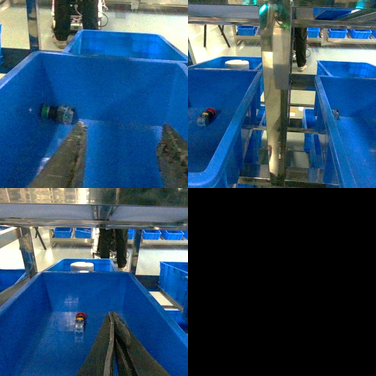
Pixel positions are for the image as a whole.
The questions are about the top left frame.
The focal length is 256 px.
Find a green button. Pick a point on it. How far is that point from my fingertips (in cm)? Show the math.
Where the fingertips would meet: pixel (119, 129), depth ≈ 10.1 cm
Green button: pixel (57, 114), depth ≈ 62.5 cm
Ahead = object depth - fingertip depth = 62.5 - 10.1 = 52.4 cm
Right of the fingertips ≈ -10.6 cm
Down from the fingertips ≈ 8.1 cm
Distance = sqrt(ahead^2 + right^2 + down^2) = sqrt(52.4^2 + (-10.6)^2 + 8.1^2) = 54.1 cm
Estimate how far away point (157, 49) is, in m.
1.010
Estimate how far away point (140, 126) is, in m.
0.635
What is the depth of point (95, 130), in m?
0.606
